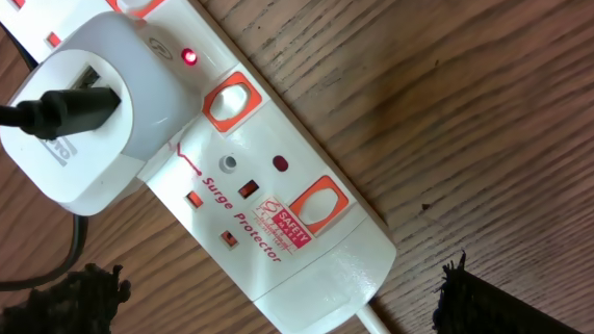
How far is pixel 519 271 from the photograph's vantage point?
0.160 m

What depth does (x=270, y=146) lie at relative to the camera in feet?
0.444

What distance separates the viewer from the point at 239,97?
0.436 feet

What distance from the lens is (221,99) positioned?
0.432 feet

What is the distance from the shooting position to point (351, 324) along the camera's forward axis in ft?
0.584

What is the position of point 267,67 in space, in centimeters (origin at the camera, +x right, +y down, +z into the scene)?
(-1.3, -4.5, 15.0)

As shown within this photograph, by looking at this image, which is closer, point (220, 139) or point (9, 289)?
point (220, 139)

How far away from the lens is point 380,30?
141 millimetres

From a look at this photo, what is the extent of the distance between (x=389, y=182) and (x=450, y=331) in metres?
0.074

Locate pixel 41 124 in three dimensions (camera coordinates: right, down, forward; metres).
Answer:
(-0.065, -0.011, 0.082)

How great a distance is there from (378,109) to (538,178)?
7.4cm

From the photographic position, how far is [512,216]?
0.154 m

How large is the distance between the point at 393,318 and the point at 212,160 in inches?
4.81

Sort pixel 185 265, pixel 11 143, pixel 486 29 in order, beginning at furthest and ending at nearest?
1. pixel 185 265
2. pixel 486 29
3. pixel 11 143

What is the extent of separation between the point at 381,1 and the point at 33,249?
0.756 feet

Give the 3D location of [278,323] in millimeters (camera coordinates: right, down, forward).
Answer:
(-9, 71, 153)

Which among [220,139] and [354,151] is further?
[354,151]

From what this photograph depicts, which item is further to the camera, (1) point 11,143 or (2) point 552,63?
(2) point 552,63

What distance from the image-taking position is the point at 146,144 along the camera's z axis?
10.8cm

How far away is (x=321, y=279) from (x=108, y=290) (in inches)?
3.29

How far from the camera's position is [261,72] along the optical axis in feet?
0.496

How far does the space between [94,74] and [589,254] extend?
0.208m

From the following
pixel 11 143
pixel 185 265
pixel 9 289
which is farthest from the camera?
pixel 9 289
